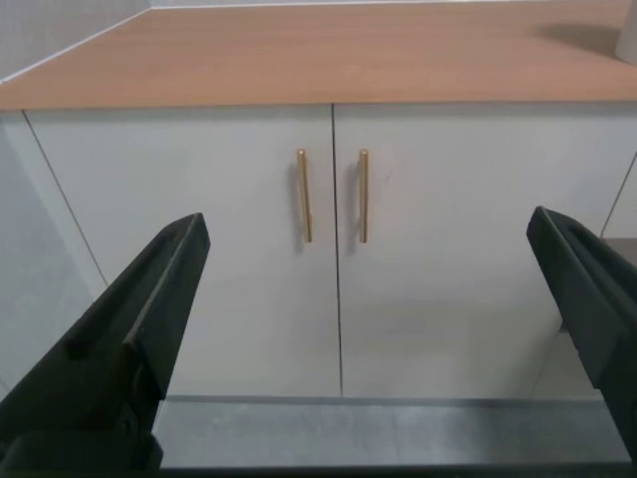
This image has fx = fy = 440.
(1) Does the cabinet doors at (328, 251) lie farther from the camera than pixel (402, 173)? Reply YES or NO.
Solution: YES
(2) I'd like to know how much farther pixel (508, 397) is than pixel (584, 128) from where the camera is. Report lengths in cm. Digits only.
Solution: 36.5
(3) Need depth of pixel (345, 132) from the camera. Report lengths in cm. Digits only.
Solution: 54.9
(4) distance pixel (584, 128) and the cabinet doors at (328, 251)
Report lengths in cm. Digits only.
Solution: 38.4
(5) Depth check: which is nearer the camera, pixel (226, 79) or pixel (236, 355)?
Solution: pixel (226, 79)
